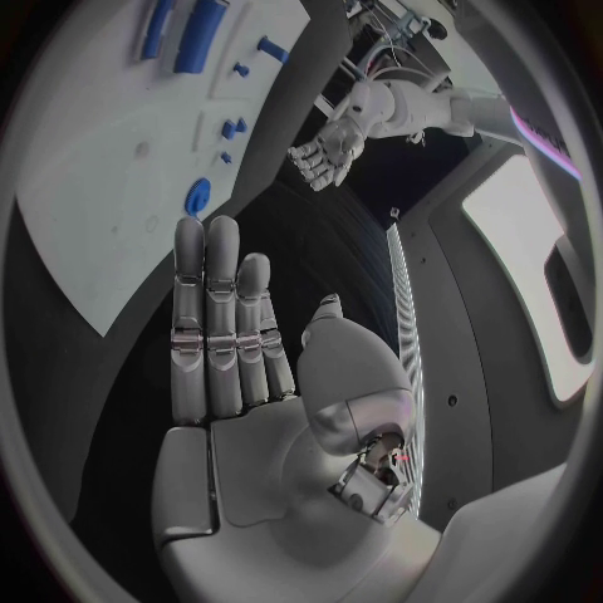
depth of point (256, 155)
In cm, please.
The camera is 40 centimetres from point (256, 155).
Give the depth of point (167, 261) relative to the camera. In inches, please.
Its depth is about 11 inches.
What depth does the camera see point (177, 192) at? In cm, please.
Roughly 20 centimetres from the viewpoint.
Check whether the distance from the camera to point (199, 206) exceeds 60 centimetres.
no
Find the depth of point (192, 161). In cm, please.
Estimated at 19 centimetres.
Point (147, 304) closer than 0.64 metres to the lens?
yes
